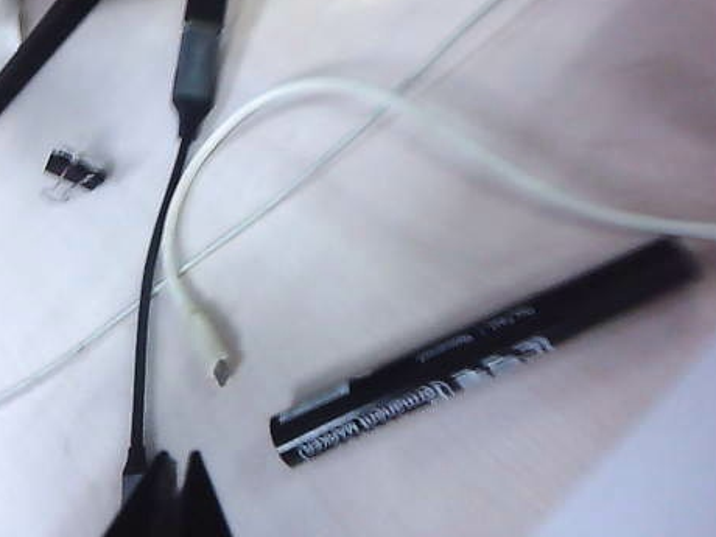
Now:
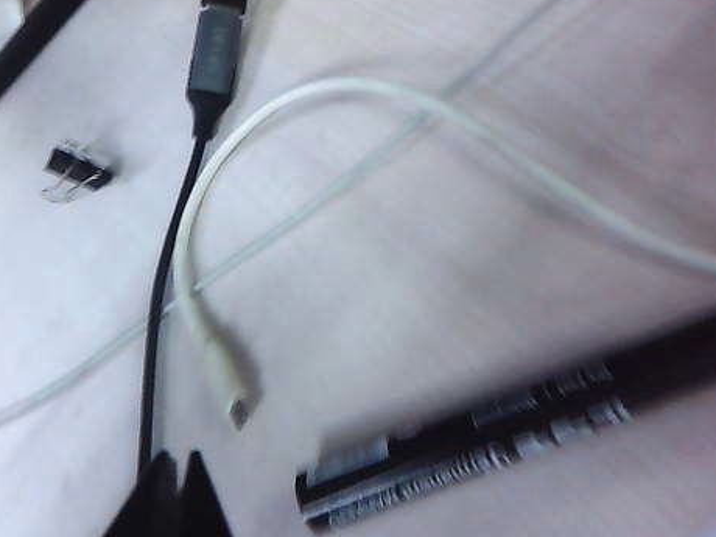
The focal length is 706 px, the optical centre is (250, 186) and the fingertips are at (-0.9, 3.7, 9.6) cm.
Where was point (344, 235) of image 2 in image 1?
[313, 216]
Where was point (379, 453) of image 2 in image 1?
[341, 392]
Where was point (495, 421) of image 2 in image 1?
[439, 355]
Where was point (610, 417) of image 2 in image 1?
[535, 347]
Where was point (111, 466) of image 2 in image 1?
[107, 428]
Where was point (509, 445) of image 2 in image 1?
[450, 378]
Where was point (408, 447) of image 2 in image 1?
[365, 384]
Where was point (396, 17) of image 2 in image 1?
[355, 29]
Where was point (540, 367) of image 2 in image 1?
[479, 313]
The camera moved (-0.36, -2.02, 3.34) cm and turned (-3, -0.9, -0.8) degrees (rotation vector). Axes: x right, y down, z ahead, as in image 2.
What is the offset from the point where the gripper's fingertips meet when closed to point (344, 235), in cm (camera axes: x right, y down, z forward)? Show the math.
In image 1: (313, 216)
Lens distortion: small
With the camera's turn undone = (313, 216) rotated by (3, 0.9, 0.8) degrees = (324, 180)
Disparity in y = 180 − 235 = -55 px
Pixels from centre = 180 − 186 = -6 px
Depth = (focal length × move down − pixels from centre × move ahead) ÷ disparity = (706 × (-2.02) − (-6) × 3.34) ÷ (-55) = (-1426.12 − (-20.04)) ÷ (-55) = -1406.08 ÷ (-55) = 25.6 cm
Right of the camera = (x − centre x) × depth ÷ focal length = (344 − 250) × 25.6 ÷ 706 = 3.4 cm
Down from the camera = (y − centre y) × depth ÷ focal length = (235 − 186) × 25.6 ÷ 706 = 1.8 cm
Offset = (right, down, depth) − fingertips = (3.4, 1.8, 25.6) − (-0.9, 3.7, 9.6) = (4.3, -1.9, 16.0) cm
Between the fingers? no
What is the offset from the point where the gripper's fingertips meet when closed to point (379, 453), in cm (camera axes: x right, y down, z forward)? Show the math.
In image 1: (341, 392)
Lens distortion: small
With the camera's turn undone = (341, 392) rotated by (3, 0.9, 0.8) degrees = (348, 354)
Disparity in y = 354 − 453 = -99 px
Pixels from centre = 354 − 186 = 168 px
Depth = (focal length × move down − pixels from centre × move ahead) ÷ disparity = (706 × (-2.02) − 168 × 3.34) ÷ (-99) = (-1426.12 − 561.12) ÷ (-99) = -1987.24 ÷ (-99) = 20.1 cm
Right of the camera = (x − centre x) × depth ÷ focal length = (379 − 250) × 20.1 ÷ 706 = 3.7 cm
Down from the camera = (y − centre y) × depth ÷ focal length = (453 − 186) × 20.1 ÷ 706 = 7.6 cm
Offset = (right, down, depth) − fingertips = (3.7, 7.6, 20.1) − (-0.9, 3.7, 9.6) = (4.6, 3.9, 10.5) cm
Between the fingers? no
